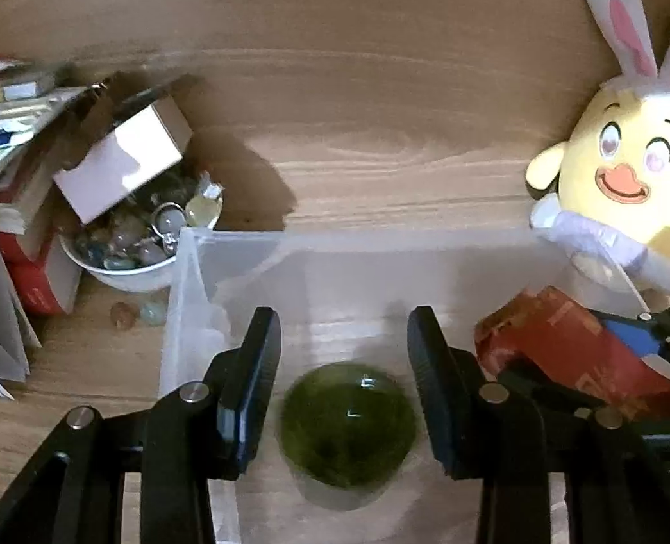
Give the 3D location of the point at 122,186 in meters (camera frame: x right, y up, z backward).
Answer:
(-0.114, 0.042, -0.184)

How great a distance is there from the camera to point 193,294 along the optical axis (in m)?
0.174

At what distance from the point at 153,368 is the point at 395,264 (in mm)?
154

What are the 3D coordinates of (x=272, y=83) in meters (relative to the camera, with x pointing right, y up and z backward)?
(-0.042, 0.123, -0.236)

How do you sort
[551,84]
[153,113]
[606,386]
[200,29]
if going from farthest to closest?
[551,84], [200,29], [153,113], [606,386]

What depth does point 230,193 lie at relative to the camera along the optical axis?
0.957 ft

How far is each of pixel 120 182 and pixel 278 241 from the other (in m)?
0.092

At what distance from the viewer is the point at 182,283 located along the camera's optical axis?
0.523 feet

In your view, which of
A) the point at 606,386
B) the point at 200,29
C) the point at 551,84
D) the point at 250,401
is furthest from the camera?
the point at 551,84

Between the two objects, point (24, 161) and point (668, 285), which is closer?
point (24, 161)

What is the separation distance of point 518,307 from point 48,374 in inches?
10.64

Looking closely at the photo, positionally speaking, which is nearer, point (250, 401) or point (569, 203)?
point (250, 401)

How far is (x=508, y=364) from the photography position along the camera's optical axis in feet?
0.530

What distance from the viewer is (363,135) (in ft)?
0.925

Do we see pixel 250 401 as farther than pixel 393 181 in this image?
No

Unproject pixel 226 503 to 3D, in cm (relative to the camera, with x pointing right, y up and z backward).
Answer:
(-5.3, -11.4, -16.3)

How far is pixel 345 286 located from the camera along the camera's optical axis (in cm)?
22.4

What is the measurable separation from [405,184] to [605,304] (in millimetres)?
190

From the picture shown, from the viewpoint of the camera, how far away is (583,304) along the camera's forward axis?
236 mm

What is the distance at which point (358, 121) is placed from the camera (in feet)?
0.892

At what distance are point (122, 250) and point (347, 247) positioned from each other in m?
0.122

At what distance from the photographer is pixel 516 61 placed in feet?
0.831

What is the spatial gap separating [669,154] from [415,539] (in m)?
0.294
